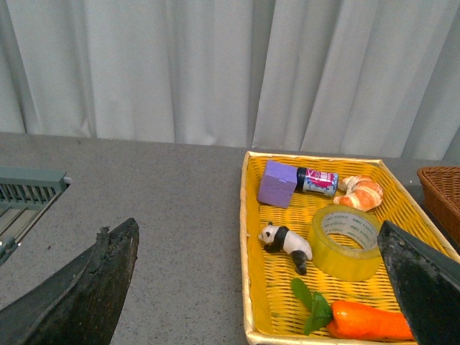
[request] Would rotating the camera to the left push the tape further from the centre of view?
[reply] yes
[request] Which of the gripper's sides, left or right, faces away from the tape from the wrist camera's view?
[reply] left
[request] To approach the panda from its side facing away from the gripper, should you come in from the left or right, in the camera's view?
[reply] right
